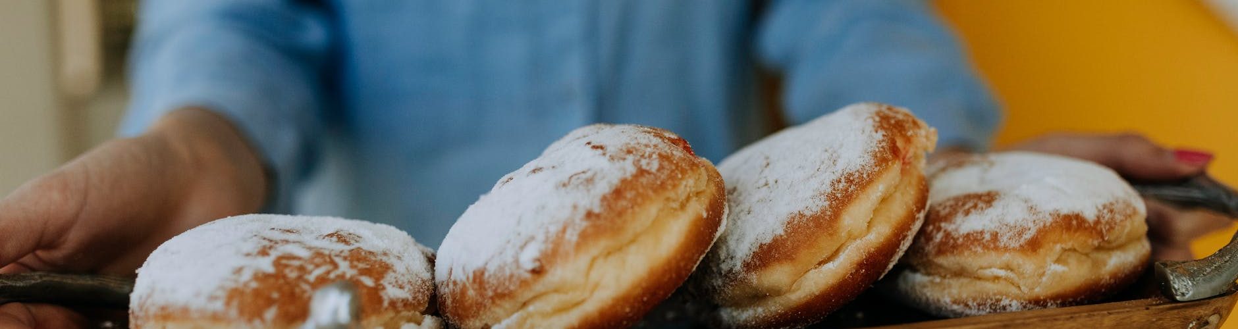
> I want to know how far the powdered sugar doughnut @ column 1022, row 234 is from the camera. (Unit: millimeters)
Roughly 353 mm.
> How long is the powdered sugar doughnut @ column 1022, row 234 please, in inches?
Roughly 3.3 in.
